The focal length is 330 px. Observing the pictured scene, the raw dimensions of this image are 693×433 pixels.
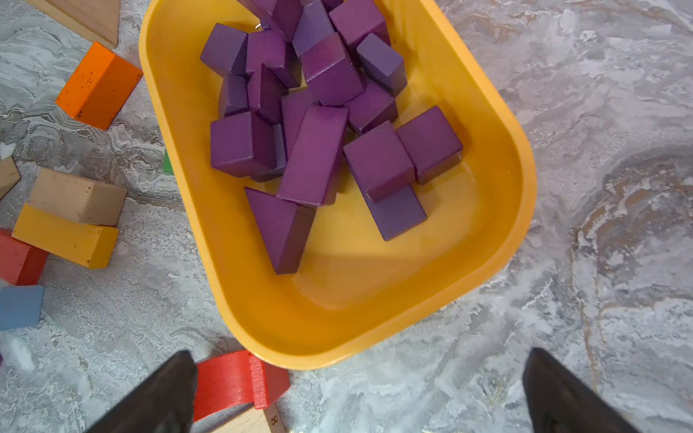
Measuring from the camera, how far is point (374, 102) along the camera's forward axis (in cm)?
20.5

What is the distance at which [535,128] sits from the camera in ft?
0.67

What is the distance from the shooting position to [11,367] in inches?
11.27

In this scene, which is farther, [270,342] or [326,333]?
[326,333]

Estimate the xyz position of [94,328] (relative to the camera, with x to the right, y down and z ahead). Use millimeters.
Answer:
(-192, 78, 271)

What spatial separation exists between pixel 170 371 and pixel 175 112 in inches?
6.39

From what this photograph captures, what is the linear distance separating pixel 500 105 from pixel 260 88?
0.14m

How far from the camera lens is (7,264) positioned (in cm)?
28.3

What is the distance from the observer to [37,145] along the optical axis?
1.031 feet

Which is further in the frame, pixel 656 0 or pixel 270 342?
pixel 656 0

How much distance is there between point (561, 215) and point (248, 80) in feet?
0.74

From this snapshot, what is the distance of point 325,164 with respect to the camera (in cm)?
20.0

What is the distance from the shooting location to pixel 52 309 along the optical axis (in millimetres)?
284

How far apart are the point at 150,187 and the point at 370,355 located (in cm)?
21.0

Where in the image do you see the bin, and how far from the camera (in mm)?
[367, 298], 214 mm

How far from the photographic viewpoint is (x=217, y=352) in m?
0.24

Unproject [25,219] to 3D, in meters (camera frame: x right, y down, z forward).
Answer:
(-0.265, 0.001, 0.284)

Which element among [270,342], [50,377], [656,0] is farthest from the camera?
[50,377]
